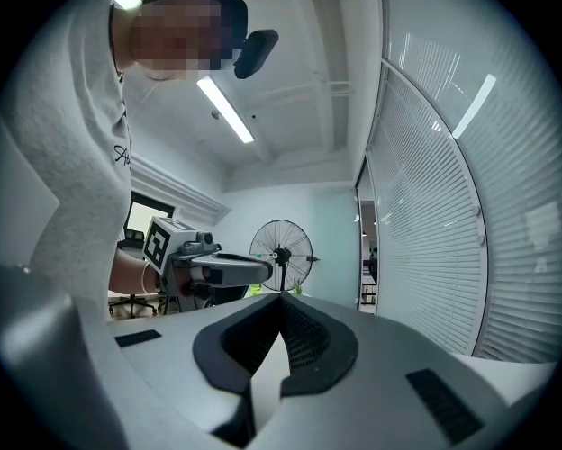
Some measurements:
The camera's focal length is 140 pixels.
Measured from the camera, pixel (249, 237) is 2.79 m away.
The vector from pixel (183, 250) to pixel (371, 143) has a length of 1.92 m.
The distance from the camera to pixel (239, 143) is 2.71 m.
